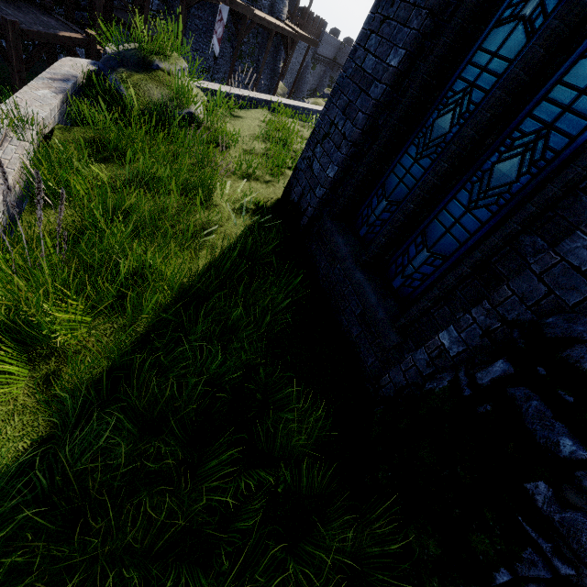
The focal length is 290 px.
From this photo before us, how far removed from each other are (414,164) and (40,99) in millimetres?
6223

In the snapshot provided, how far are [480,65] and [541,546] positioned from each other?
158 inches

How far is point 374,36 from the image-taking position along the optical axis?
3.84 m

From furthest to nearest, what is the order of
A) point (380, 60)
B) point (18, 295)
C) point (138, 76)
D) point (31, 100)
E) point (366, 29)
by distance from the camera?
point (138, 76), point (31, 100), point (366, 29), point (380, 60), point (18, 295)

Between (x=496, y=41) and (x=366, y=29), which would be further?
(x=366, y=29)

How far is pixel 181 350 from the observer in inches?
120

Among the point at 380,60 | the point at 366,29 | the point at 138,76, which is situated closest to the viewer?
the point at 380,60

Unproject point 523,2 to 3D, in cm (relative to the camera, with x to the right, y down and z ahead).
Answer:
(209, -265, 267)

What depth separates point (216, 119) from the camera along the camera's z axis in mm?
6902

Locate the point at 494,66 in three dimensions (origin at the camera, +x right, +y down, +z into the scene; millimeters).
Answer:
(1949, -2198, 2842)

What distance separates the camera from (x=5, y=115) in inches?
164

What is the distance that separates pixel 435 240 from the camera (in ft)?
10.7

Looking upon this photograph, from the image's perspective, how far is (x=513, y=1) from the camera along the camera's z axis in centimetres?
274

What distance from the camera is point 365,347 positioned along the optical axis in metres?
3.88

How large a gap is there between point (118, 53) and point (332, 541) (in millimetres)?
9061

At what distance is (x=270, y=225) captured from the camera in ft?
16.6

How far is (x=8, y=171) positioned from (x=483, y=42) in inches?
222

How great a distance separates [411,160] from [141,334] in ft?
12.1

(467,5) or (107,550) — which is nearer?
(107,550)

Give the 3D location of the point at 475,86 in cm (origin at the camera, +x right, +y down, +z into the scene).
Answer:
(185, -211, 299)

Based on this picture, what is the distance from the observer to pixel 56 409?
244 centimetres

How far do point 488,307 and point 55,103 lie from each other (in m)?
7.27

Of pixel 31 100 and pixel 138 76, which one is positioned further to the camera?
pixel 138 76
